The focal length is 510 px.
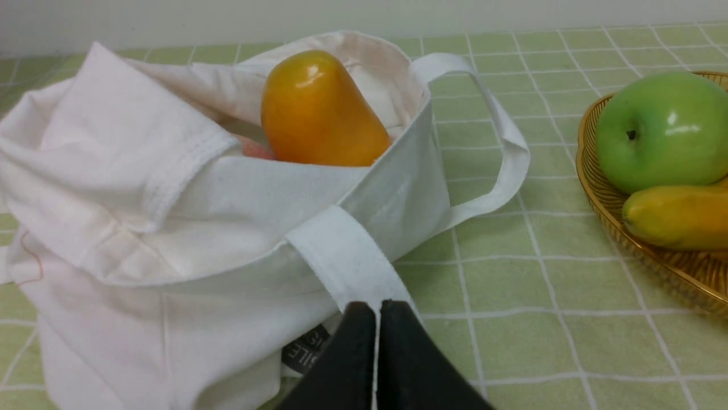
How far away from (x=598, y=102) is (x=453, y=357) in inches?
8.65

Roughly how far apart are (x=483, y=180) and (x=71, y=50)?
1.573ft

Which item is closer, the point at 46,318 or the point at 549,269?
the point at 46,318

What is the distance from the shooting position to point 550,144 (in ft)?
1.31

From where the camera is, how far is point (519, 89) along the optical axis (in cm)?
46.5

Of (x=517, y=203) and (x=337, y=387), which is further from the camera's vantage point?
(x=517, y=203)

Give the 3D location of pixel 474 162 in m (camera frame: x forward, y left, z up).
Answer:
(0.388, -0.082, 0.037)

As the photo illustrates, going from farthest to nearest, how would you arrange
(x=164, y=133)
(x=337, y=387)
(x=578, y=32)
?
1. (x=578, y=32)
2. (x=164, y=133)
3. (x=337, y=387)

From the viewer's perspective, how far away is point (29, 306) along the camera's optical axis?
0.975 ft

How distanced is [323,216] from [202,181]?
0.152 feet

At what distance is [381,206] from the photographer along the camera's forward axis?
233 millimetres

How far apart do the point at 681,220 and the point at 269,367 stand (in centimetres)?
21.0

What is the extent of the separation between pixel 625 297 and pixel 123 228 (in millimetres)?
260

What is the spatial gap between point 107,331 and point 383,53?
21.4 cm

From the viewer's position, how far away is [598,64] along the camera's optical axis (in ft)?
1.62

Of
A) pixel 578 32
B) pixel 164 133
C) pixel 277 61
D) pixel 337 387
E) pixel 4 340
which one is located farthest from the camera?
pixel 578 32

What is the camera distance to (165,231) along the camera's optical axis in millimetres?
207

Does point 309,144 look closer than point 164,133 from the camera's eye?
No

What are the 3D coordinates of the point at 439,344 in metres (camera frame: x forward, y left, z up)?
(0.271, -0.038, -0.070)

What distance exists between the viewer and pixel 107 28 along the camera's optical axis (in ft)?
1.82

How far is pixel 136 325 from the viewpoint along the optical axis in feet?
0.74

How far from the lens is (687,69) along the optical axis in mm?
479

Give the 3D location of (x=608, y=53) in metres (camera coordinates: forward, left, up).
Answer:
(0.509, -0.239, 0.156)
